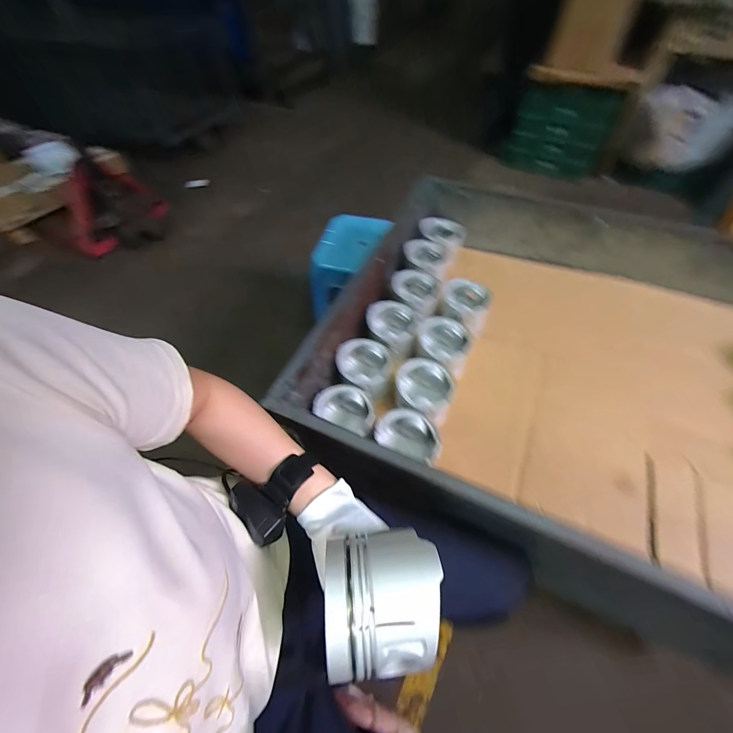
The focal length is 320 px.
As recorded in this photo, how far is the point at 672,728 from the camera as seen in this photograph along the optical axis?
828 millimetres

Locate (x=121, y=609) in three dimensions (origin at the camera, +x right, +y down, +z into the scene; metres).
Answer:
(-0.127, 0.125, 0.164)

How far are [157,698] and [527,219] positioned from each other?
38.38 inches

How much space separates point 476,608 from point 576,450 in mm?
312

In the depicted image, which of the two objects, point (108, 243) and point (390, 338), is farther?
point (108, 243)

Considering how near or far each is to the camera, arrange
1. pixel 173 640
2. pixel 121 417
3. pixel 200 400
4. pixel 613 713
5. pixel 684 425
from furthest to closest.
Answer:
pixel 613 713 → pixel 684 425 → pixel 200 400 → pixel 121 417 → pixel 173 640

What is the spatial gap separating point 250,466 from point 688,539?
0.653 m

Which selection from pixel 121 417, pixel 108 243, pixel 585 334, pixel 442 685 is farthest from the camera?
pixel 108 243

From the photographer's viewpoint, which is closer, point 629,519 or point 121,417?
point 121,417

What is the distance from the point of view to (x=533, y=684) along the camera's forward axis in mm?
1011

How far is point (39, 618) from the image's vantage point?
0.463 ft

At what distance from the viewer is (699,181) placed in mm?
1660

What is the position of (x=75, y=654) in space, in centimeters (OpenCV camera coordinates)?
(-13.5, 13.3, 14.7)

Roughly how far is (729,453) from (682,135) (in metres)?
1.980

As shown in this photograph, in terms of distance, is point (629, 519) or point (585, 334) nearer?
point (629, 519)

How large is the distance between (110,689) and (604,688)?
1.405 m

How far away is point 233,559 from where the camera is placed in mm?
245

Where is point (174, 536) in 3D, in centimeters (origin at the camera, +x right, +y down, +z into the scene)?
(-12.0, 10.6, 19.8)

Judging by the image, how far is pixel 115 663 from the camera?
0.525 feet

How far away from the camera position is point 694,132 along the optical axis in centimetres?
159.8

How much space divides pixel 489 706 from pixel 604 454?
1007 mm

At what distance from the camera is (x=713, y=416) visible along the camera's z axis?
60.2 cm

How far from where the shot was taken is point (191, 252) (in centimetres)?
174.7
